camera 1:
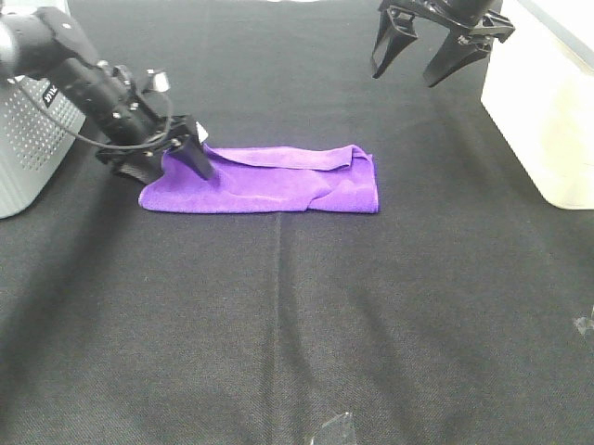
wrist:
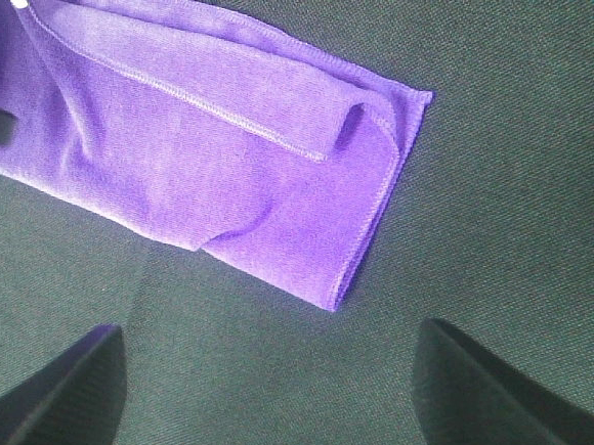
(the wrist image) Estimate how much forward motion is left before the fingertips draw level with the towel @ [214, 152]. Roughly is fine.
213 millimeters

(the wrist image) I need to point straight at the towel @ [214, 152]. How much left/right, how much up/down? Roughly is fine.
left by 32 millimeters; up by 10 millimeters

